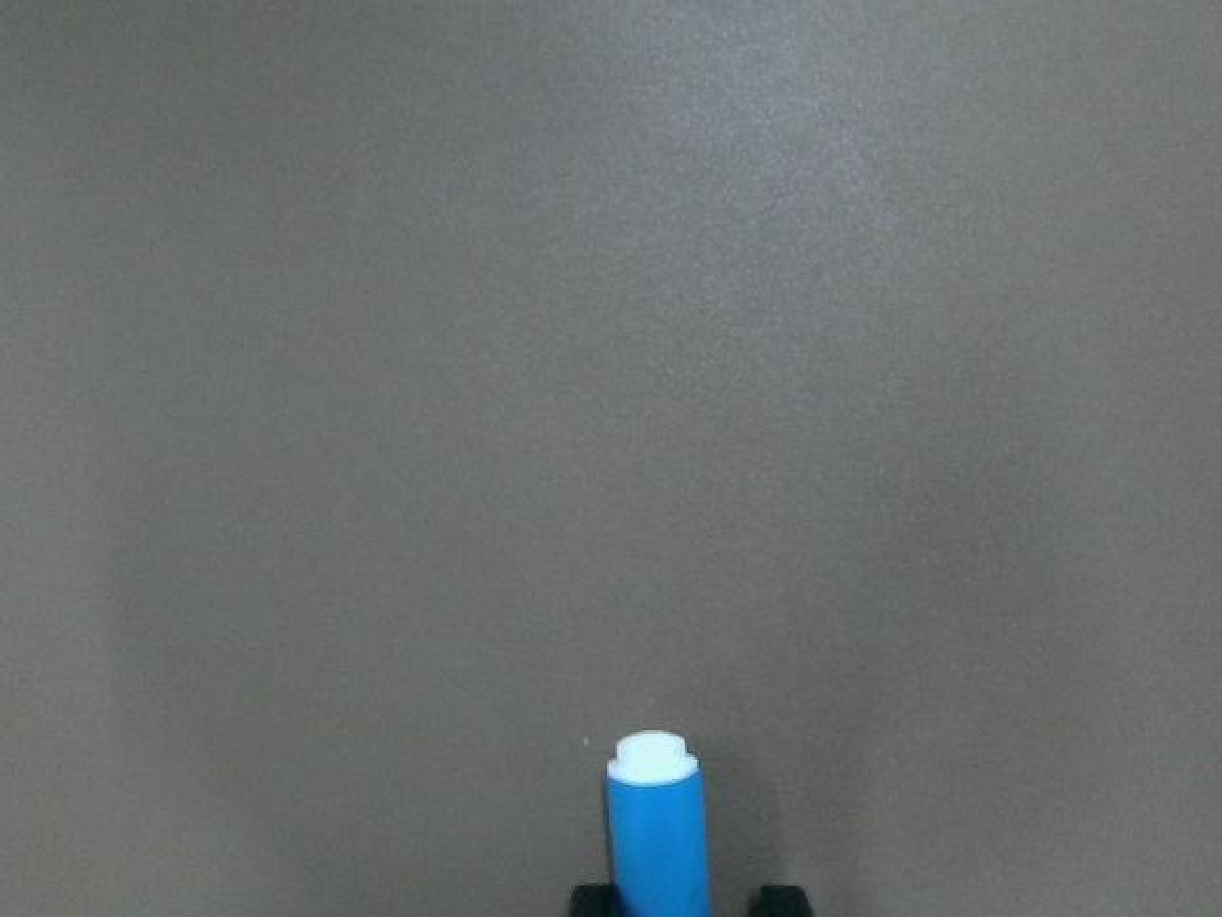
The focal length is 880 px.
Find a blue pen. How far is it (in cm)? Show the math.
Location: (655, 801)
Edge pixels: (609, 828), (703, 821)
Size in the image = sqrt((703 - 609)**2 + (828 - 821)**2) = 94 px
True size ~ 1.5 cm
Depth = focal length * true size / size in the image = 880 * 1.5 / 94 = 14.0 cm
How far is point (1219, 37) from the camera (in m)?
0.165
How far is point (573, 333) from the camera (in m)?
0.163
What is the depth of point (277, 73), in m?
0.169
